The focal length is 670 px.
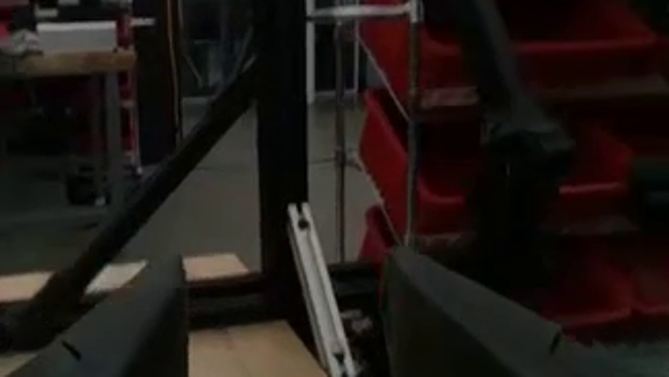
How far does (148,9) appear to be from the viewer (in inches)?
166.90

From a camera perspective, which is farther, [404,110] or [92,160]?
[92,160]

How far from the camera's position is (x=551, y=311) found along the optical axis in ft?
6.063

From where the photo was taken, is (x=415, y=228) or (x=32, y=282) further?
(x=415, y=228)

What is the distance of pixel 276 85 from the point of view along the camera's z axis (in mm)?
569

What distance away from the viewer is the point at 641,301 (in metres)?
1.929

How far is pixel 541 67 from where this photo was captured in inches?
63.12

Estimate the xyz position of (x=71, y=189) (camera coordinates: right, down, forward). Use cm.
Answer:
(-124.0, 0.6, 301.2)

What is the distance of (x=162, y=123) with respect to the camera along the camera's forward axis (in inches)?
165.55

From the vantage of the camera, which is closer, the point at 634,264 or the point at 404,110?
the point at 404,110

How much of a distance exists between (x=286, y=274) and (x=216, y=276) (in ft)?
0.306

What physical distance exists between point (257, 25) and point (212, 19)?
14.445ft

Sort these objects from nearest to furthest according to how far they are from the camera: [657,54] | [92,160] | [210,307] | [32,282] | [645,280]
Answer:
[210,307]
[32,282]
[657,54]
[645,280]
[92,160]

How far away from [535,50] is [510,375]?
1560 mm

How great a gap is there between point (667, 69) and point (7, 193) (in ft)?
8.542

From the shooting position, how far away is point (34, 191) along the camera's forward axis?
115.81 inches

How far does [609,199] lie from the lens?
173.5 cm

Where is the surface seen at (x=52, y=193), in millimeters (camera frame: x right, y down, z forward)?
(-1310, 26, 2958)

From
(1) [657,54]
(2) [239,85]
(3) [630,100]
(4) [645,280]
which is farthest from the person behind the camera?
(4) [645,280]

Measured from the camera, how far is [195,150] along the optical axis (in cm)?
55.8

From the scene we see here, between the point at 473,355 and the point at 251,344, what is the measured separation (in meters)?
0.517

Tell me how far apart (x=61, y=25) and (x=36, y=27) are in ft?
0.419

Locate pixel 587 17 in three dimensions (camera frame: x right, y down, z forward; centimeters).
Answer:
(57.5, -39.9, 166.8)
